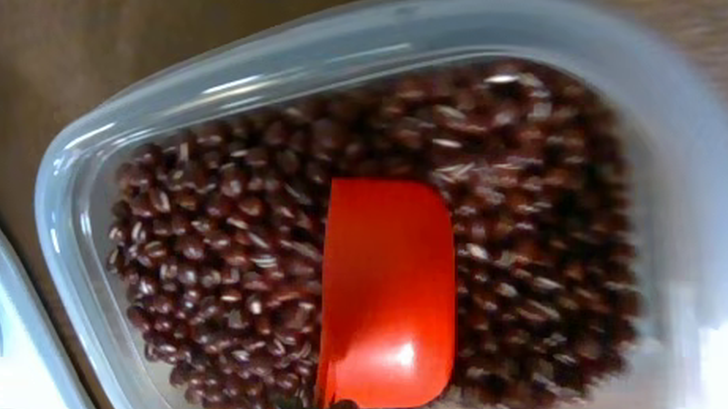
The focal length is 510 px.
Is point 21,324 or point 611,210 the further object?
point 21,324

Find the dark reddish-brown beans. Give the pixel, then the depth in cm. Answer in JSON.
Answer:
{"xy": [221, 253], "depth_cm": 13.7}

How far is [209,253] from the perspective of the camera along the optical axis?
138mm

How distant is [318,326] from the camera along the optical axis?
0.137m

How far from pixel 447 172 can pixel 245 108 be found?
50mm

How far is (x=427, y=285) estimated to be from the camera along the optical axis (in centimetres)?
11.5

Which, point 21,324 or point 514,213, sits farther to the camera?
point 21,324

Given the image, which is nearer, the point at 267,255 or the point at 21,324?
the point at 267,255

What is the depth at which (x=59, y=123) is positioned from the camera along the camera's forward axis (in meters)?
0.228

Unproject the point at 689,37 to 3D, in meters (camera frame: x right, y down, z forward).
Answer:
(0.080, -0.041, 0.134)

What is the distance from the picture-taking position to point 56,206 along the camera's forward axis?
13.2 cm

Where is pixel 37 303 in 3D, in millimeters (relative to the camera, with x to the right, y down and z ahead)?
(-183, 55, 270)

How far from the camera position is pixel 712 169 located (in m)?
0.141

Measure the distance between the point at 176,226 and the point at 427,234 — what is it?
0.069 meters

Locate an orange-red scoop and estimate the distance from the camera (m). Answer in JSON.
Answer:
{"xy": [389, 294], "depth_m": 0.112}

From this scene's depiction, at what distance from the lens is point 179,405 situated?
0.157 meters

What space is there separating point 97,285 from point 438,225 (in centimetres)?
9.9

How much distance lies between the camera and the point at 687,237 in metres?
0.149
